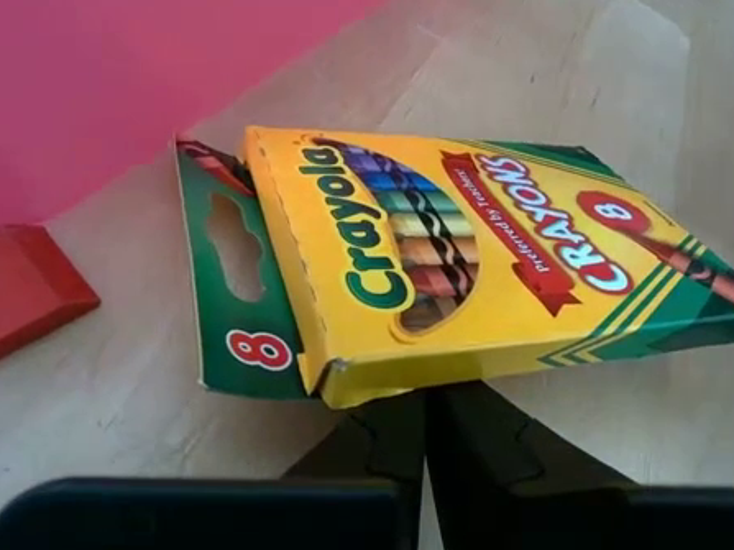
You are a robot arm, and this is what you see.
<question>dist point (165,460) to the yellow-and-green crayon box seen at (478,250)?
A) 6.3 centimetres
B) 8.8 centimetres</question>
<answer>A</answer>
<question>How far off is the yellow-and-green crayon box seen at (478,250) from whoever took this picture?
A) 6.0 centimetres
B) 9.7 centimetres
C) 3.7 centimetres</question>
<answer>B</answer>
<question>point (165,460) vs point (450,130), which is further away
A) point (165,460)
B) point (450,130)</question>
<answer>B</answer>
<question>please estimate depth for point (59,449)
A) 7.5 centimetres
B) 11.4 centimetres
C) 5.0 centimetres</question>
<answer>A</answer>
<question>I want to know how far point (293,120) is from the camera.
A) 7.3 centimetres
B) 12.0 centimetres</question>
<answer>B</answer>
